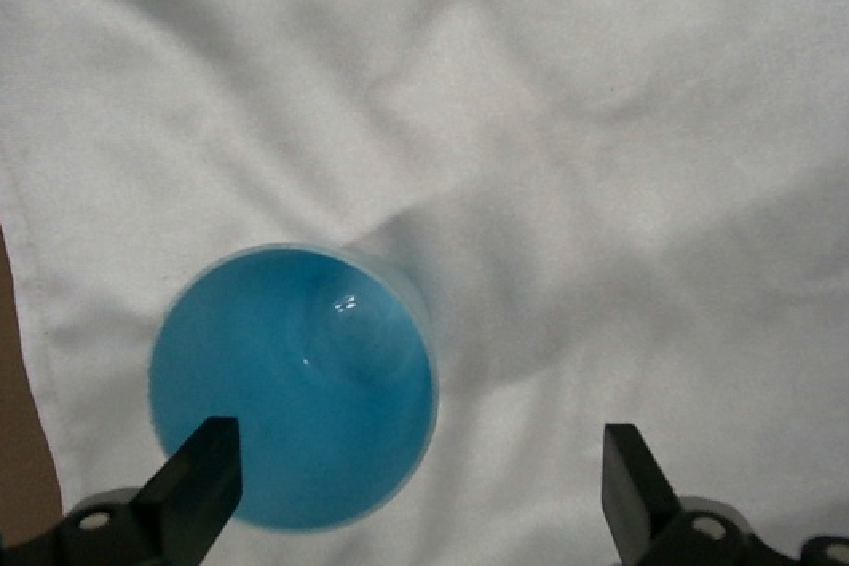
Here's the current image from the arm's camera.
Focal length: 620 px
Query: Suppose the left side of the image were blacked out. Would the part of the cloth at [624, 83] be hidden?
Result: no
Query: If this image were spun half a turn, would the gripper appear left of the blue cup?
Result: yes
